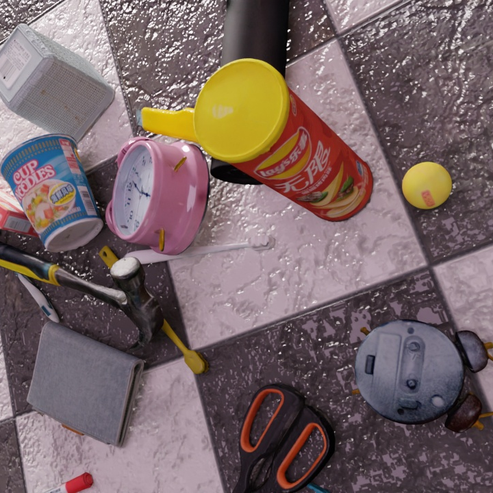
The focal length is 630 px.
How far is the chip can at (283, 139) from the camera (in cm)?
51.0
